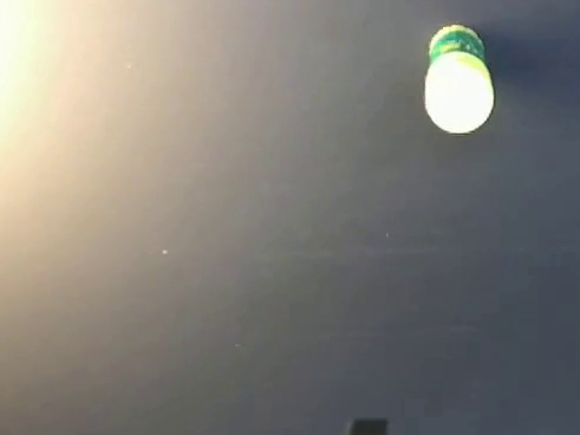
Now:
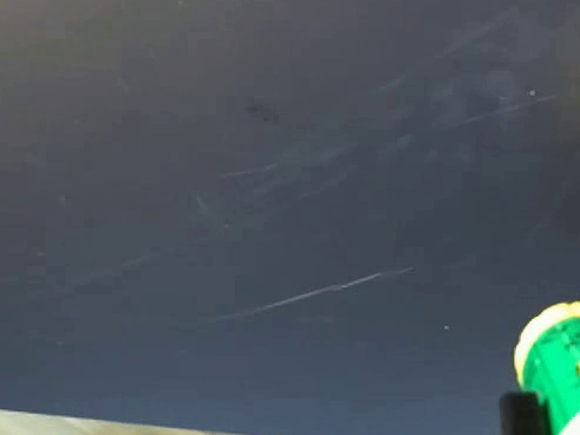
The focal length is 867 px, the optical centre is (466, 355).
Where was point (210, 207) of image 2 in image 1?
out of view
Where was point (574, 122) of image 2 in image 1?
out of view
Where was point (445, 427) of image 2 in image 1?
out of view
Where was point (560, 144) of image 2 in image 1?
out of view
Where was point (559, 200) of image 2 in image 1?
out of view
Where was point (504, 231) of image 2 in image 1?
out of view
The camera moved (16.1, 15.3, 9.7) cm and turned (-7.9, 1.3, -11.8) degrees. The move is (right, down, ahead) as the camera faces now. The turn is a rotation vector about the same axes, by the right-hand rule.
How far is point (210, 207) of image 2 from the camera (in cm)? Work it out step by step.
In image 1: out of view, so can't triangulate
Estimated depth ≈ 59.1 cm
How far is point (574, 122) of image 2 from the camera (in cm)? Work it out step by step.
In image 1: out of view, so can't triangulate
Estimated depth ≈ 53.8 cm
